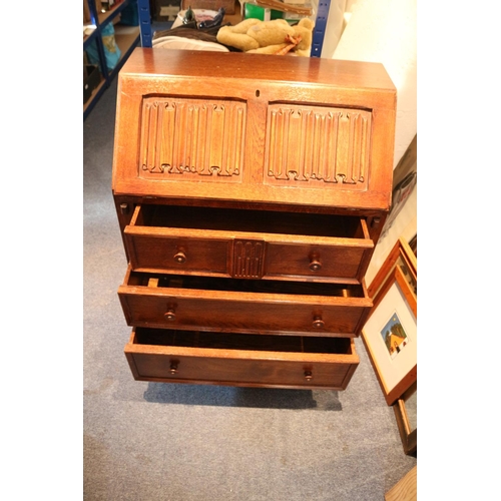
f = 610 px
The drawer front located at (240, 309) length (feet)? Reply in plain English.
2.3 feet end to end.
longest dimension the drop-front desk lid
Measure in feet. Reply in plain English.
I'd say 2.4 feet.
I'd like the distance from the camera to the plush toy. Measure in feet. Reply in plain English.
About 7.2 feet from the camera.
